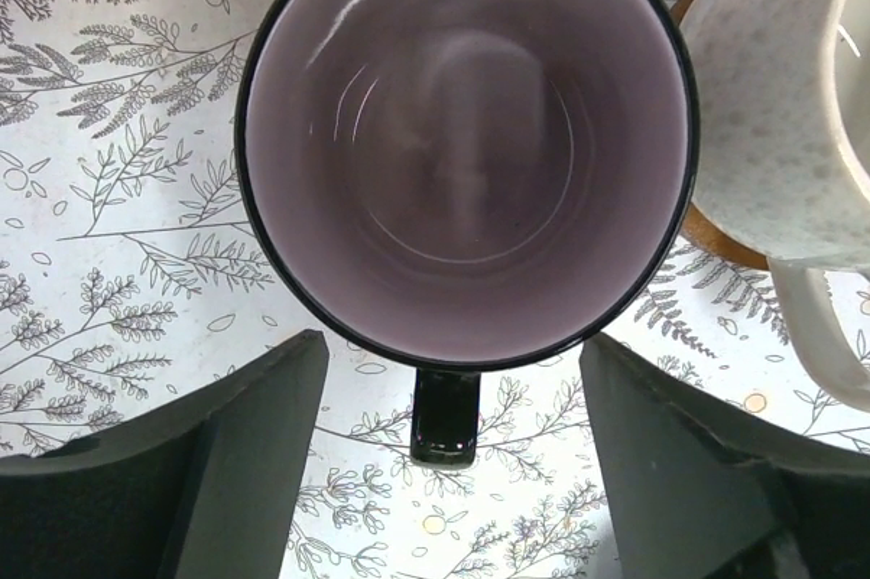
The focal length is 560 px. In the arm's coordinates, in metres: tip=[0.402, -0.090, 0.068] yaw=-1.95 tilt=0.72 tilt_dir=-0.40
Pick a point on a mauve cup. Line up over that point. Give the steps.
Mauve cup: at (467, 129)
Where the gripper would land: (451, 343)
Offset right in the image ≈ 0.004 m
Offset up in the image ≈ 0.057 m
Image right, in the arm's axes = (cos(yaw), sin(yaw)) = (cos(-1.95), sin(-1.95)) = (-0.370, -0.929)
Image up, in the arm's axes = (-sin(yaw), cos(yaw)) = (0.929, -0.370)
Move = offset right × image right + offset up × image up = 0.004 × (-0.370, -0.929) + 0.057 × (0.929, -0.370) = (0.051, -0.025) m
Target = tip + move = (0.402, -0.090) + (0.051, -0.025) = (0.453, -0.115) m
Length of the move = √(0.051² + (-0.025)²) = 0.057 m
Lined up to begin with (within 0.02 m)? 0.057 ≥ 0.02, so no
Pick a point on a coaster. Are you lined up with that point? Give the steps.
Coaster: at (698, 230)
Where the gripper would land: (451, 343)
Offset right in the image ≈ 0.085 m
Offset up in the image ≈ 0.026 m
Image right, in the arm's axes = (cos(yaw), sin(yaw)) = (cos(-1.95), sin(-1.95)) = (-0.370, -0.929)
Image up, in the arm's axes = (-sin(yaw), cos(yaw)) = (0.929, -0.370)
Move = offset right × image right + offset up × image up = 0.085 × (-0.370, -0.929) + 0.026 × (0.929, -0.370) = (-0.007, -0.089) m
Target = tip + move = (0.402, -0.090) + (-0.007, -0.089) = (0.395, -0.179) m
Length of the move = √((-0.007)² + (-0.089)²) = 0.089 m
Lined up (within 0.02 m)? 0.089 ≥ 0.02, so no
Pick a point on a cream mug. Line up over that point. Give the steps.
Cream mug: at (804, 31)
Where the gripper would land: (451, 343)
Offset right in the image ≈ 0.067 m
Offset up in the image ≈ 0.071 m
Image right, in the arm's axes = (cos(yaw), sin(yaw)) = (cos(-1.95), sin(-1.95)) = (-0.370, -0.929)
Image up, in the arm's axes = (-sin(yaw), cos(yaw)) = (0.929, -0.370)
Move = offset right × image right + offset up × image up = 0.067 × (-0.370, -0.929) + 0.071 × (0.929, -0.370) = (0.041, -0.089) m
Target = tip + move = (0.402, -0.090) + (0.041, -0.089) = (0.443, -0.179) m
Length of the move = √(0.041² + (-0.089)²) = 0.098 m
Lined up to begin with (within 0.02 m)? 0.098 ≥ 0.02, so no
